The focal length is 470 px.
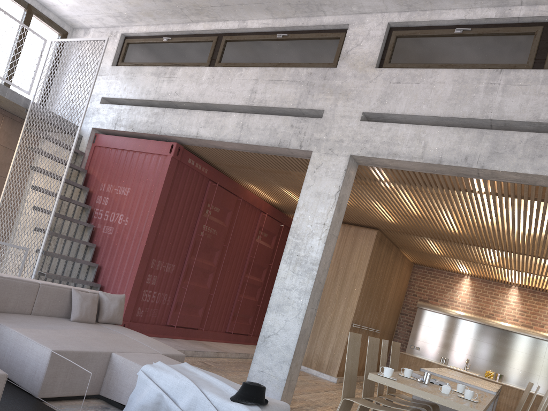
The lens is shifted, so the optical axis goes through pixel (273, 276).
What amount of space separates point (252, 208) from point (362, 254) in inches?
96.0

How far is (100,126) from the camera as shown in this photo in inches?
317

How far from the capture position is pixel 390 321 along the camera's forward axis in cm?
1217

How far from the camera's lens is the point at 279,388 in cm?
569

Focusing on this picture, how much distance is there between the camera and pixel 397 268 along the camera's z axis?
11.5 metres

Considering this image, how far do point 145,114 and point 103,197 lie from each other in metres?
1.56

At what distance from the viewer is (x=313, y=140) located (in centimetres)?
606

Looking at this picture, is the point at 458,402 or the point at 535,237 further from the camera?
the point at 535,237

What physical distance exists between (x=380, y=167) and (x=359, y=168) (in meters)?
0.31

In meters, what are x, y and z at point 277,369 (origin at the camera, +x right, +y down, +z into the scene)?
(0.04, 1.14, 5.74)

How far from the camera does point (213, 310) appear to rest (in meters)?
9.23

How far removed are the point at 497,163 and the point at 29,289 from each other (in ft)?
16.3

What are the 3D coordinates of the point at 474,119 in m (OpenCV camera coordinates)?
(2.22, -1.74, 5.20)

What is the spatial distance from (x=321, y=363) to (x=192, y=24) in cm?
657

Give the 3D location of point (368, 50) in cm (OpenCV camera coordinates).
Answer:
(119, -284, 592)

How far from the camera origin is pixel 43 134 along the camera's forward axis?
7.40m

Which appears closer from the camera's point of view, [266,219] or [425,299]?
[266,219]

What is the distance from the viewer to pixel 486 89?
5.16m

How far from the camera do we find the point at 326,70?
6.15m

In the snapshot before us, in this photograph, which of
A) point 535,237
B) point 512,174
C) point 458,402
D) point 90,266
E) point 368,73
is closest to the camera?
point 458,402

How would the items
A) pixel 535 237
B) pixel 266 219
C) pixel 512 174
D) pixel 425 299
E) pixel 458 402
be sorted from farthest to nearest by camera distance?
pixel 425 299, pixel 266 219, pixel 535 237, pixel 512 174, pixel 458 402

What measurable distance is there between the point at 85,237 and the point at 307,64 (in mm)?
4439

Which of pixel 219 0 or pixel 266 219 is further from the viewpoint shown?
pixel 266 219
